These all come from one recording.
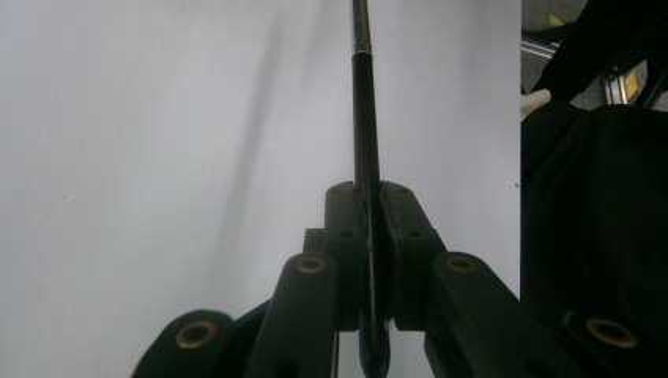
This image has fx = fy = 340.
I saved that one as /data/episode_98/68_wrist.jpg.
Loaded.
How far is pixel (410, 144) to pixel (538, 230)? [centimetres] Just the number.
13.9
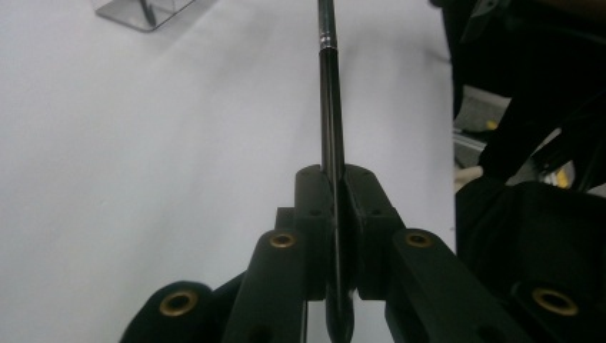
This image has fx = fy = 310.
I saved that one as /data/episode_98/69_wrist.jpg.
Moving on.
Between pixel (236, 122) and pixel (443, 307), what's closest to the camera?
pixel (443, 307)
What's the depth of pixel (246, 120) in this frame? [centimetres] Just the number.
24.5
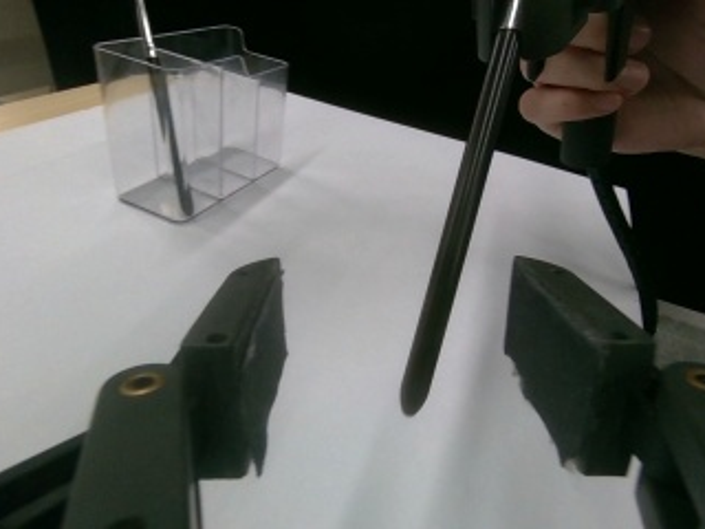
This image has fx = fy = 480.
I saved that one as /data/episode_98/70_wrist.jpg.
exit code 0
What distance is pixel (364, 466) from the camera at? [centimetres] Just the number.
19.7
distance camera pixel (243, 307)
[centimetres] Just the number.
8.6
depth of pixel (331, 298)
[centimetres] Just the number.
28.0
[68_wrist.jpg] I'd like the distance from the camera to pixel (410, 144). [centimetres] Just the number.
19.5
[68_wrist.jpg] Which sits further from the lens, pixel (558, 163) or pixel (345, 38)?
pixel (558, 163)
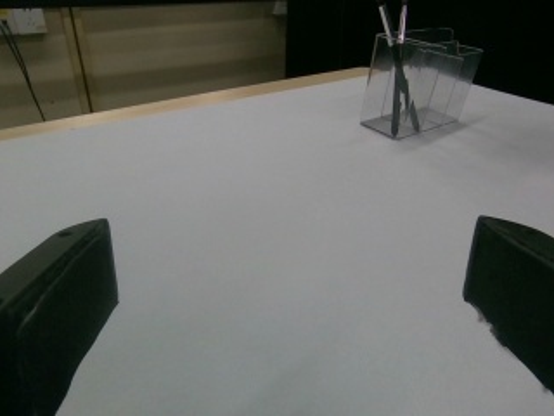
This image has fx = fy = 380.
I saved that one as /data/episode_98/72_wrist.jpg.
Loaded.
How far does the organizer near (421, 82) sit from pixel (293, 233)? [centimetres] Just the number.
23.7
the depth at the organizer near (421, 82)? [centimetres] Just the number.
39.7
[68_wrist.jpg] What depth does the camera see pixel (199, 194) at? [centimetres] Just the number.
16.4
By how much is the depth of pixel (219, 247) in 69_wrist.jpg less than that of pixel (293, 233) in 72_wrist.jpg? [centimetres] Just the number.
9.3
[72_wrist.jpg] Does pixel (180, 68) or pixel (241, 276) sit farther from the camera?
pixel (180, 68)
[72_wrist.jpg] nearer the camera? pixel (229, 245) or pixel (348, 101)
pixel (229, 245)
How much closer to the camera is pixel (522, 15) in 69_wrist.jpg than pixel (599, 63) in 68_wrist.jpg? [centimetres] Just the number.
6.5
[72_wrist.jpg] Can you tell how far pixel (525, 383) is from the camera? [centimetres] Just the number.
18.9
